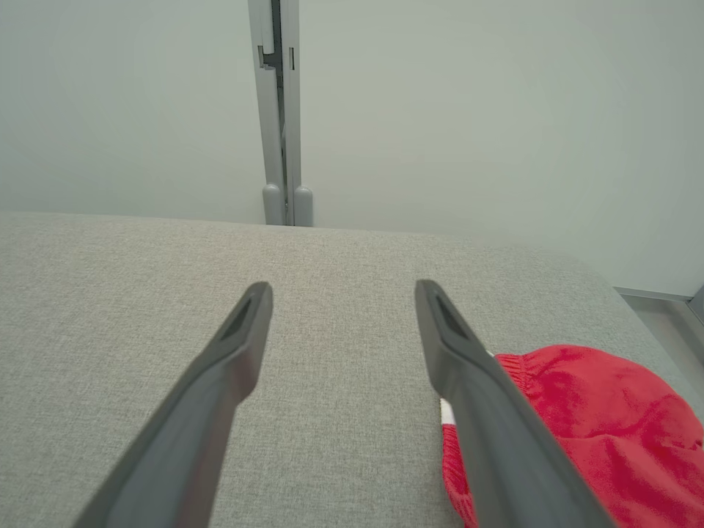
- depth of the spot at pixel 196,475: 5.7 cm.
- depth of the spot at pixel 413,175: 76.0 cm.
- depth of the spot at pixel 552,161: 72.2 cm.
